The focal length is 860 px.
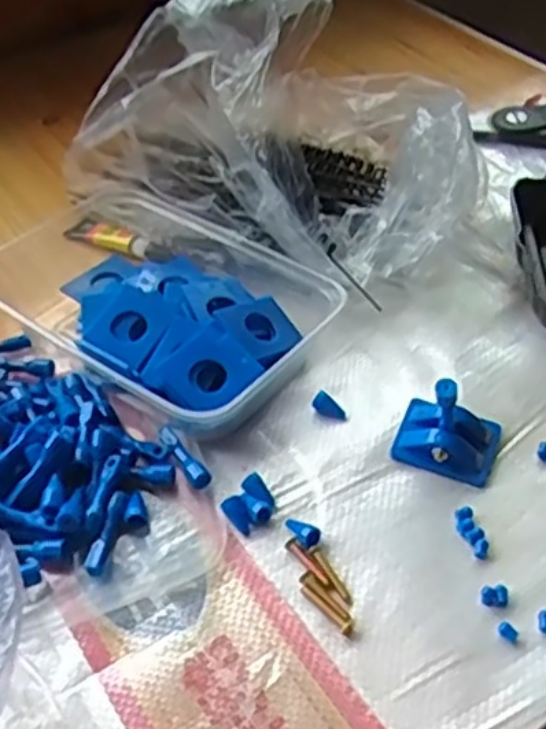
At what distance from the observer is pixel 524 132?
1.851 ft

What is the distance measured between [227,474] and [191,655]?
0.086 metres

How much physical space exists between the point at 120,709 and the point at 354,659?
89 mm

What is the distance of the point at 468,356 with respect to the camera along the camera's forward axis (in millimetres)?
435

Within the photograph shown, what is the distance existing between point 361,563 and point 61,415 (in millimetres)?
159

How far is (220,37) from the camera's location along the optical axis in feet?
1.543

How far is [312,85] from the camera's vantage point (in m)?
0.566

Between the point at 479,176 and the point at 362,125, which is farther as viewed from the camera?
the point at 362,125

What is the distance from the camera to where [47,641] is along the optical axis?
0.347 metres

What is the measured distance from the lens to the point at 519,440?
39.6cm

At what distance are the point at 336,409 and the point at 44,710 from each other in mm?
181

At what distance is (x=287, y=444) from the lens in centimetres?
40.9

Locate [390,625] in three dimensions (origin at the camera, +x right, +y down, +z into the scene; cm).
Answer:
(4.6, 10.2, 33.7)

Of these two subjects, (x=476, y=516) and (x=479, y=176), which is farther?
(x=479, y=176)

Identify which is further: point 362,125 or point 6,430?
point 362,125

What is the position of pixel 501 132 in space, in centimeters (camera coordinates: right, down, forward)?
(15.4, -15.6, 56.9)

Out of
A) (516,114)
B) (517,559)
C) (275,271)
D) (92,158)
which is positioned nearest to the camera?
(517,559)

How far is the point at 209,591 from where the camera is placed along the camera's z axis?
0.354m

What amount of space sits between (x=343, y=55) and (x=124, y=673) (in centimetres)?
52.6

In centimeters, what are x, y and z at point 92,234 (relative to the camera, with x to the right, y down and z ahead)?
(-10.7, -7.8, 52.2)

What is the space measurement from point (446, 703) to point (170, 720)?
0.330 ft

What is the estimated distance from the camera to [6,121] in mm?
649

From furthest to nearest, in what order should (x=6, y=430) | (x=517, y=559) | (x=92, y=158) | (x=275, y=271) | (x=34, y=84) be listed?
(x=34, y=84), (x=92, y=158), (x=275, y=271), (x=6, y=430), (x=517, y=559)
